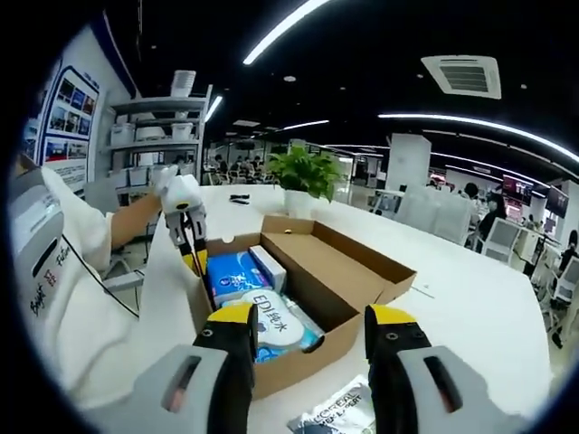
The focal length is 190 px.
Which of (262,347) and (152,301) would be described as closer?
(262,347)

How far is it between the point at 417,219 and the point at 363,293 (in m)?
0.98

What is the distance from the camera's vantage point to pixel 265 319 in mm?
212

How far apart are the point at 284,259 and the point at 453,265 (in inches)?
24.45

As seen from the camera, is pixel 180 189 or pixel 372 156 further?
pixel 372 156

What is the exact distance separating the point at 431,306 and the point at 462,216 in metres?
0.78

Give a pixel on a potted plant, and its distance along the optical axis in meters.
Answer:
[308,176], 0.826 meters

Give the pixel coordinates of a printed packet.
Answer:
(330, 418)

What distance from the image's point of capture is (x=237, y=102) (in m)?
3.68

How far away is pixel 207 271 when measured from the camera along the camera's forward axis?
31.2cm

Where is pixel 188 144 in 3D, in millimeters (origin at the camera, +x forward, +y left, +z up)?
(1879, 1428, 945)

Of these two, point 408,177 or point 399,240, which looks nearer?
point 399,240

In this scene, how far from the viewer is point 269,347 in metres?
0.18

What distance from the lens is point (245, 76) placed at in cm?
255.8

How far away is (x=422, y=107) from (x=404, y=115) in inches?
25.80

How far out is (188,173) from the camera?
6.869ft

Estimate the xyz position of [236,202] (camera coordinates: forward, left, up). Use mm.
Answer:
(1078, 407, 114)

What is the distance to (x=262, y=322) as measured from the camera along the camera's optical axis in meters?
0.21

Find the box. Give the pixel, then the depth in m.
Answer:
(362, 271), 0.349 m

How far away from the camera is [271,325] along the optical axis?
0.20m
